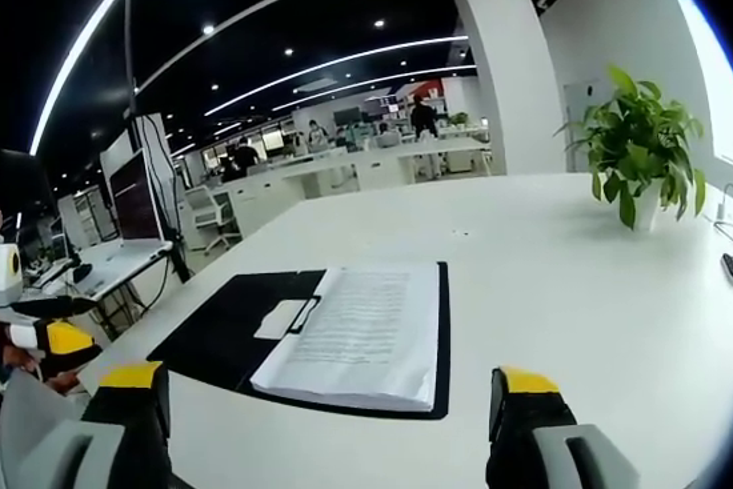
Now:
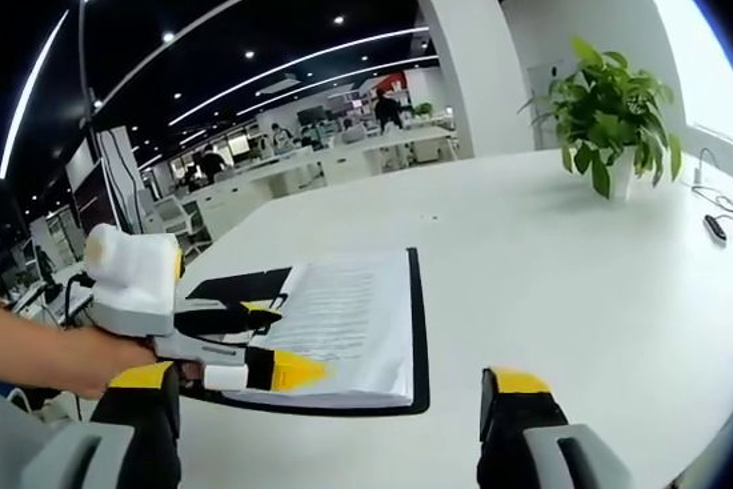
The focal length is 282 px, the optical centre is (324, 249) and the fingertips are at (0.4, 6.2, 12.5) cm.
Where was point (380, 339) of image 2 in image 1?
[408, 347]
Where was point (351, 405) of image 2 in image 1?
[377, 407]
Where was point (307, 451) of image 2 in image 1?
[333, 446]
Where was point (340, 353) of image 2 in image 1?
[370, 358]
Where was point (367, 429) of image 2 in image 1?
[390, 430]
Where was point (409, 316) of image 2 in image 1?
[436, 328]
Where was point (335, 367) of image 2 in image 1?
[364, 370]
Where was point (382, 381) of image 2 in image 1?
[408, 387]
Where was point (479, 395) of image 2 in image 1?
[489, 395]
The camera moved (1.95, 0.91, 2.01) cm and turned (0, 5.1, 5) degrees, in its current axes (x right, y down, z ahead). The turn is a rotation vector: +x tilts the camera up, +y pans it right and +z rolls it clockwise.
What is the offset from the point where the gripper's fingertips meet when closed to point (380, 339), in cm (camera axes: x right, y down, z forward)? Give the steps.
Match in image 1: (408, 347)
Lens distortion: small
Corrected for the turn = (408, 347) rotated by (0, -5.1, -5) degrees = (389, 338)
Disparity in x = 389 - 380 = 9 px, too small to triangulate
Depth by eye: about 29.5 cm
Right of the camera: about 6.1 cm
Down from the camera: about 9.9 cm
Offset = (right, down, depth) - fingertips = (6.1, 9.9, 29.5) - (0.4, 6.2, 12.5) = (5.7, 3.7, 17.0) cm
If I closed now, would that point be between the fingertips? no
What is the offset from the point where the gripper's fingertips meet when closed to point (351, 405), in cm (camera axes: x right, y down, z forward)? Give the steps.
Match in image 1: (377, 407)
Lens distortion: too large to triangulate
Depth by eye: about 23.6 cm
Right of the camera: about 2.5 cm
Down from the camera: about 14.8 cm
Offset = (right, down, depth) - fingertips = (2.5, 14.8, 23.6) - (0.4, 6.2, 12.5) = (2.1, 8.6, 11.1) cm
If I closed now, would that point be between the fingertips? no
